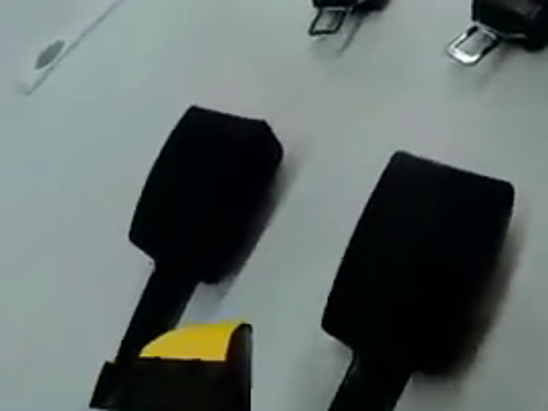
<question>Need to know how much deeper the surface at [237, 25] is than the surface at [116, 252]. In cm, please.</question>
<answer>7.2 cm</answer>
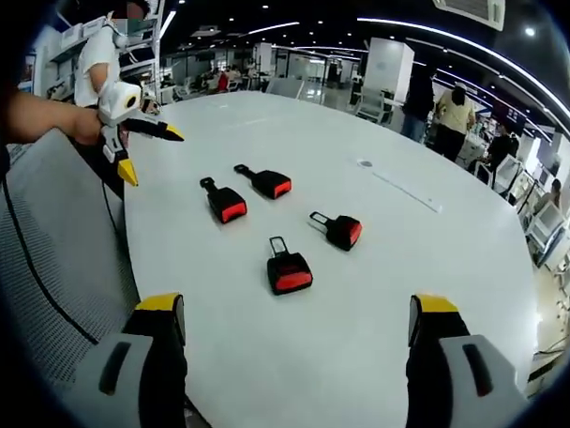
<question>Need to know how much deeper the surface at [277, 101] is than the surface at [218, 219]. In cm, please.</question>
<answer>94.2 cm</answer>
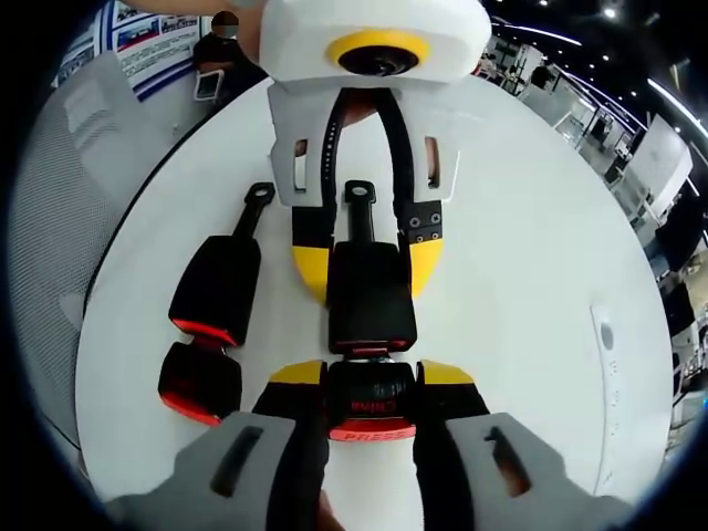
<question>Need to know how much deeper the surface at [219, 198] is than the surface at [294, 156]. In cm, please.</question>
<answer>9.8 cm</answer>
